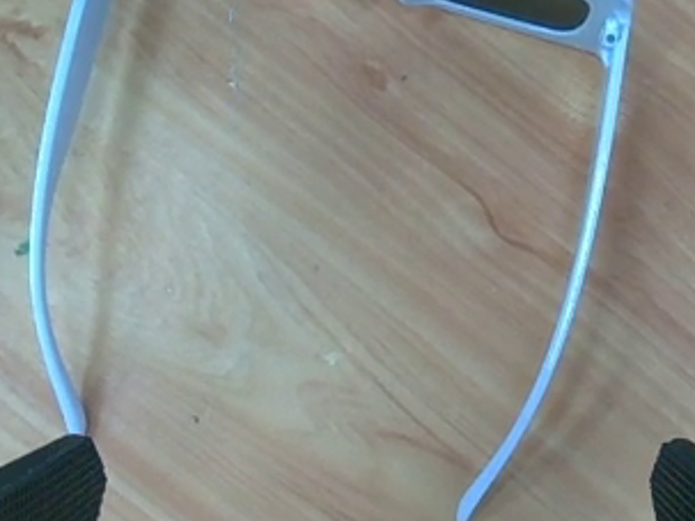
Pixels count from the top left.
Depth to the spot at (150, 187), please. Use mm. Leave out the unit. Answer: 303
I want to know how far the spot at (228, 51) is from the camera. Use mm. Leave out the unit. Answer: 305
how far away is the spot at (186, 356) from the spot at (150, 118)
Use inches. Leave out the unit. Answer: 2.9
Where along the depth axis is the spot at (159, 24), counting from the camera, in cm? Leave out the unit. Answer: 30.8
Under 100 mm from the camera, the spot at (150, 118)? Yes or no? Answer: No
